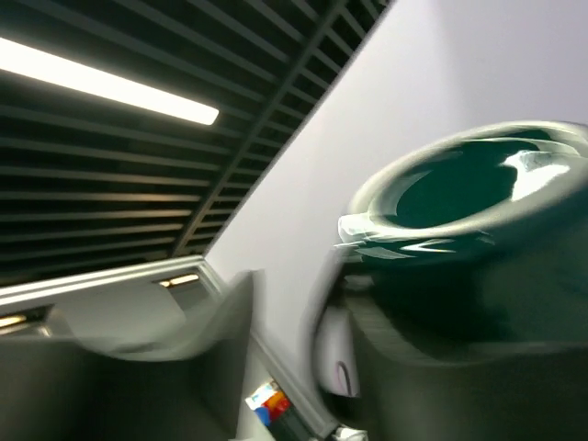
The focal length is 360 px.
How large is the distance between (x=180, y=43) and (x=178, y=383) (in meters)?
2.140

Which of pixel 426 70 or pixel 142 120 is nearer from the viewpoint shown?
pixel 426 70

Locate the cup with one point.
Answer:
(478, 193)

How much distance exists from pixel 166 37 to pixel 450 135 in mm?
1671

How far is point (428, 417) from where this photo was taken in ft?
0.204

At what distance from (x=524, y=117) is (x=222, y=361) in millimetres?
691

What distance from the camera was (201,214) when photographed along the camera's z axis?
9.716 feet

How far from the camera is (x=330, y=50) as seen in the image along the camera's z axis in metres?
2.642

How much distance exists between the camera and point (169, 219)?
9.533ft

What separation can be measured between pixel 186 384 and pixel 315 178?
0.757m

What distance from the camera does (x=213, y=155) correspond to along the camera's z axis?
2.664 metres

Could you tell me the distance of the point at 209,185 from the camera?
2.869m

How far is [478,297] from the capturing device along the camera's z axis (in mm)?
121

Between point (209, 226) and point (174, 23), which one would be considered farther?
point (209, 226)

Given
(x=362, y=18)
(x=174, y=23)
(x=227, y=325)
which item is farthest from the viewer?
(x=362, y=18)

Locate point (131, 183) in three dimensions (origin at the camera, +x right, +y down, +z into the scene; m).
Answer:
(-1.117, -0.282, 2.367)

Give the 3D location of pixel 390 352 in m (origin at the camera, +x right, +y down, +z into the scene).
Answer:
(0.020, 0.029, 0.082)

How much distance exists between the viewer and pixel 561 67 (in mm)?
585
